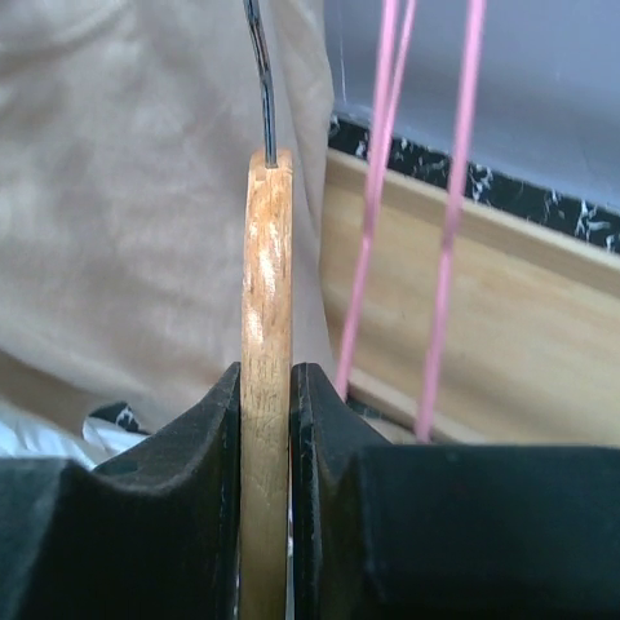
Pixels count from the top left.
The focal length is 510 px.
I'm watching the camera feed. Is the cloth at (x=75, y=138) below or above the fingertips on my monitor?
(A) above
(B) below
A
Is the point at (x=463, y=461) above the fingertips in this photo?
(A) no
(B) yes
A
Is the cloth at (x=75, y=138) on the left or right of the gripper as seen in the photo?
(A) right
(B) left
B
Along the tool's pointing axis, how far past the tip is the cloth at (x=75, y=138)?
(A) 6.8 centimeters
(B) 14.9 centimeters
B
